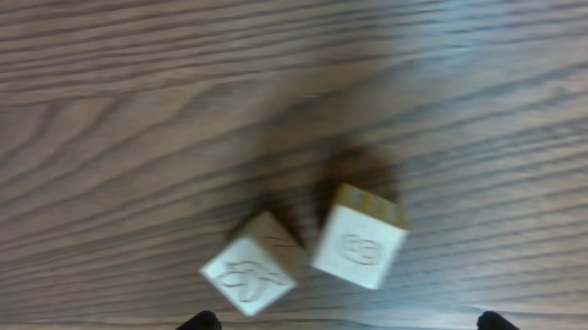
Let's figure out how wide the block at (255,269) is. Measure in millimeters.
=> 39
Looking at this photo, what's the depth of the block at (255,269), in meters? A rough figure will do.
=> 0.15
